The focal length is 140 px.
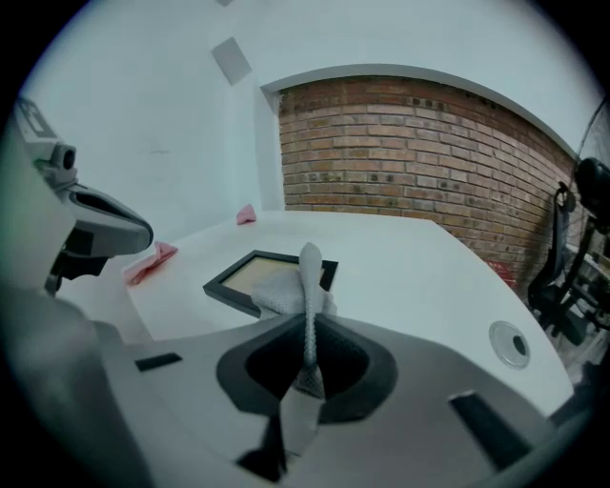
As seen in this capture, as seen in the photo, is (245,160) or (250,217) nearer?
(250,217)

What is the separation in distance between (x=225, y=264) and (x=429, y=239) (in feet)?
1.48

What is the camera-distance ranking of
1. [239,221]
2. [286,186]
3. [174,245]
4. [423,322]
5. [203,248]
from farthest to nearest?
1. [286,186]
2. [239,221]
3. [174,245]
4. [203,248]
5. [423,322]

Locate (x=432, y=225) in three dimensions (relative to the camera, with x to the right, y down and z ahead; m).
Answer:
(0.414, -0.058, 0.393)

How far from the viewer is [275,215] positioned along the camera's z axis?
0.57 m

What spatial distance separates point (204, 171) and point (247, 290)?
0.62m

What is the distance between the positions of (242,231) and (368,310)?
39.0 centimetres

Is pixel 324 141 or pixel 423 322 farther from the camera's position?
pixel 324 141

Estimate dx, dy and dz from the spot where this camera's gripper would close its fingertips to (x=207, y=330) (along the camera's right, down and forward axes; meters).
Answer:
(-0.097, 0.037, 0.009)

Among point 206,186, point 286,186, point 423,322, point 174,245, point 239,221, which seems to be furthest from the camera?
point 286,186

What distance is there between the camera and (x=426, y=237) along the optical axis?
30.2 cm

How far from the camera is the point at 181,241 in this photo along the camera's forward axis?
356mm

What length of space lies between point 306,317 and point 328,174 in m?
0.75

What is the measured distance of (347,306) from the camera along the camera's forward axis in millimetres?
146

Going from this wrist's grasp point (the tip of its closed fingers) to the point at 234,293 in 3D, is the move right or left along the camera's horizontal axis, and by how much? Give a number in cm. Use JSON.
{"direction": "left", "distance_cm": 8.0}

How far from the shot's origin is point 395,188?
24.81 inches

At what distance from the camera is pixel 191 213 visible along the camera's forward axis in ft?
1.56

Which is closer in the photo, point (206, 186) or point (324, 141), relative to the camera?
point (206, 186)

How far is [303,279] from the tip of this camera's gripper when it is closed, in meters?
0.03

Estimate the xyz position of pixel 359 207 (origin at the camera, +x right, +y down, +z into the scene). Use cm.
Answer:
(26.9, -18.8, 72.5)

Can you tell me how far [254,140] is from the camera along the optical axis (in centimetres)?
56.7

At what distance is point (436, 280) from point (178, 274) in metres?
0.42

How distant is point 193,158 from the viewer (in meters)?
0.44

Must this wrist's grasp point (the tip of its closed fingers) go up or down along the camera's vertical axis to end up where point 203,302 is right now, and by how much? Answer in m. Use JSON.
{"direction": "down", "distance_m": 0.023}

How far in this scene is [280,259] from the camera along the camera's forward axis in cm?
22.1

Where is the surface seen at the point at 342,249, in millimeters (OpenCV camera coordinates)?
(65, 12, 271)

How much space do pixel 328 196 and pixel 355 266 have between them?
61.9 centimetres
